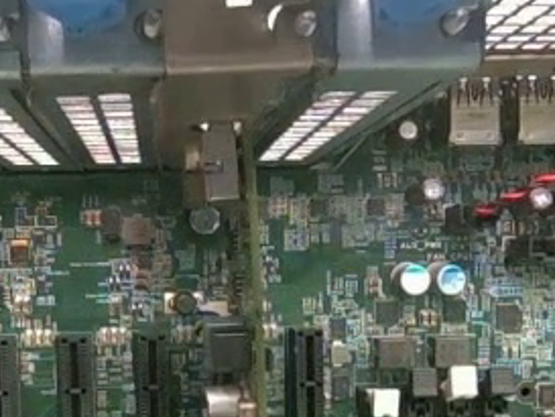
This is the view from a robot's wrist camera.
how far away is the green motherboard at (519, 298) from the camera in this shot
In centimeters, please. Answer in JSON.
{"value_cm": 22.6}

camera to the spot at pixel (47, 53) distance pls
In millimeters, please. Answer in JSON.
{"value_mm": 106}

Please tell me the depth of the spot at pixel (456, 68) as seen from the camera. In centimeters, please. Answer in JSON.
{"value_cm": 11.5}

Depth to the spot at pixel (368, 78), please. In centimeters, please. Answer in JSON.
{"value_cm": 11.8}

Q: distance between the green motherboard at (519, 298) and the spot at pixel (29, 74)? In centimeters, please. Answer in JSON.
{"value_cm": 16.2}

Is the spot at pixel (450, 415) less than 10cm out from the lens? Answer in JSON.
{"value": false}

